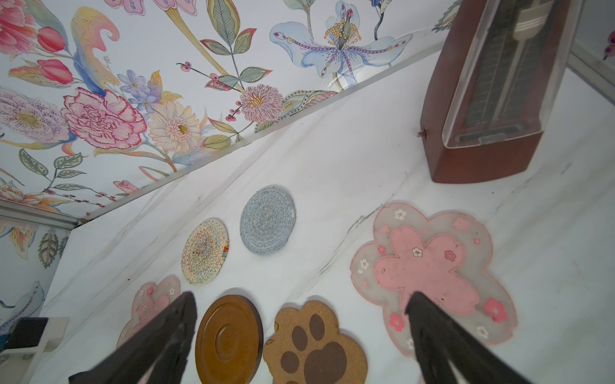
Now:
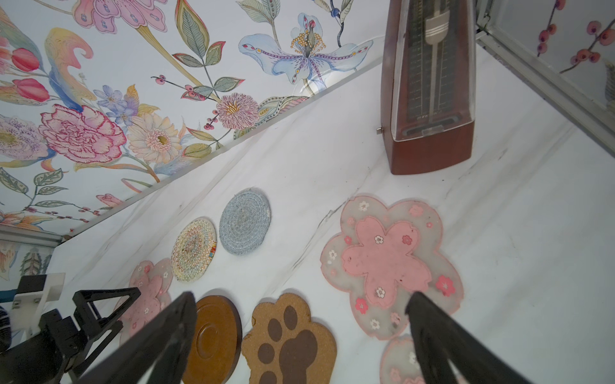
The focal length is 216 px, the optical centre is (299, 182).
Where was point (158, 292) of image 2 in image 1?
[175, 285]
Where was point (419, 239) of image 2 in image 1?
[464, 255]
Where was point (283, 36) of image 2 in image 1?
[317, 26]
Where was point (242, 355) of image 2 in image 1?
[264, 361]
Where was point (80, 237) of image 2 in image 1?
[96, 222]
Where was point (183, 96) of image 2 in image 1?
[207, 85]
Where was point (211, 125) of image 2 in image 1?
[233, 116]
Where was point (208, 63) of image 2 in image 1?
[236, 51]
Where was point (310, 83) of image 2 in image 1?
[340, 77]
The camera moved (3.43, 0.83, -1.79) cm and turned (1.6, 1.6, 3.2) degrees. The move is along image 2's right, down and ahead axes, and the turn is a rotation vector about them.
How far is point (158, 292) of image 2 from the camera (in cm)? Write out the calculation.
Same point in image 1: (175, 285)
Lens distortion: small, but non-square pixels can throw off triangulation
Depth by eye ≈ 39.1 cm
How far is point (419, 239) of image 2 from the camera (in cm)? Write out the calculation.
Same point in image 1: (464, 255)
Lens distortion: small
Corrected for the turn = (464, 255) rotated by (-1.6, -1.6, -3.2) degrees = (460, 251)
Shift in x = 460 - 419 = 41 px
Pixels from centre = 460 - 299 = 161 px
Depth = (focal length × move right - pixels from centre × move ahead) / shift = (216 × 3.43 - 161 × (-1.79)) / 41 = (740.88 - (-288.19)) / 41 = 1029.07 / 41 = 25.1 cm
